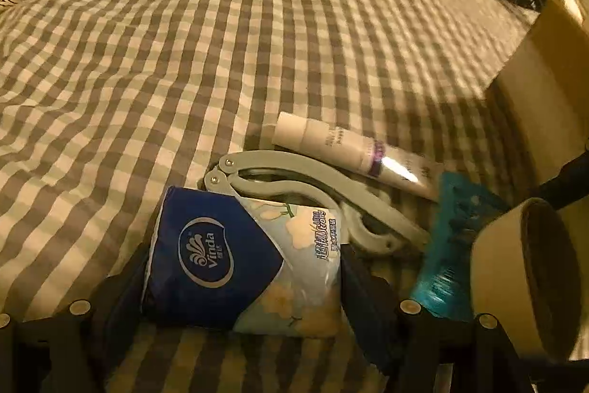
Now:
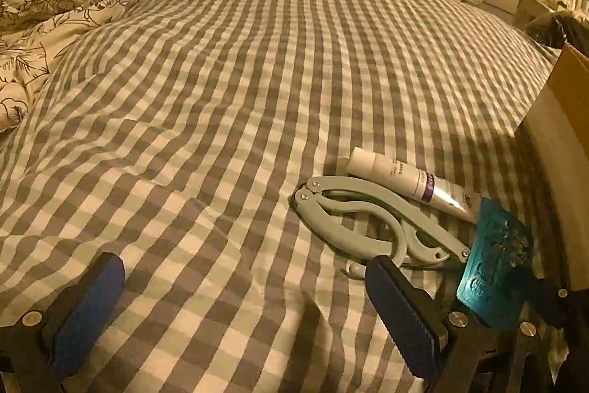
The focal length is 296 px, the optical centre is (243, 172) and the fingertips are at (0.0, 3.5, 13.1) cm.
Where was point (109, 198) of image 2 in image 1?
out of view
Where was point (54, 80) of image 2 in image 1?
out of view
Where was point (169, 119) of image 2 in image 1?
[72, 98]
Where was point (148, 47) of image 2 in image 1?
[56, 20]
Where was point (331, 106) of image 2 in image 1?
[257, 65]
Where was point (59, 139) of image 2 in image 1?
out of view
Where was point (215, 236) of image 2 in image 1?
[104, 250]
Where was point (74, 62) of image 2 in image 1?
out of view
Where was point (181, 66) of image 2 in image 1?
[89, 36]
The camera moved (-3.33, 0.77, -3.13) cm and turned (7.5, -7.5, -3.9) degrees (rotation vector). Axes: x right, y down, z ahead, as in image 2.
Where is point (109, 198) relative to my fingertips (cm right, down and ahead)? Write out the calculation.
Match in image 1: out of view, so can't triangulate
Estimated depth ~ 13.4 cm
Right of the camera ~ -6.6 cm
Down from the camera ~ 1.3 cm
From the fingertips = (right, down, depth) - fingertips = (-6.6, 1.3, 13.4) - (0.0, 3.5, 13.1) = (-6.6, -2.2, 0.3) cm
Between the fingers? no
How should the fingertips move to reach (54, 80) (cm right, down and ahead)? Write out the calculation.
Match in image 1: out of view, so can't triangulate
Estimated depth ~ 25.3 cm
Right of the camera ~ -19.9 cm
Down from the camera ~ -9.7 cm
From the fingertips = (right, down, depth) - fingertips = (-19.9, -9.7, 25.3) - (0.0, 3.5, 13.1) = (-19.9, -13.2, 12.2) cm
Between the fingers? no
